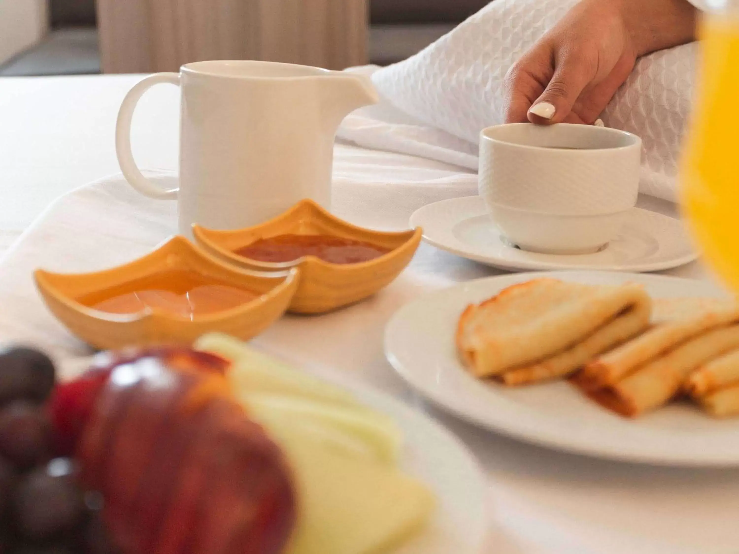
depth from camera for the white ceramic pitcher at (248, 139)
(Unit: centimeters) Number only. 62.1
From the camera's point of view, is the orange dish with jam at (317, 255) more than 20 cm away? yes
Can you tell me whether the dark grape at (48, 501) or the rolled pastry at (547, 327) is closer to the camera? dark grape
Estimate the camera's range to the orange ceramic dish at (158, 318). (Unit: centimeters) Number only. 47.8
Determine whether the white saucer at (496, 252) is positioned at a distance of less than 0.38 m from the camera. no
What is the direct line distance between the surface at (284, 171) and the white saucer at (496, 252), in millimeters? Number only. 117
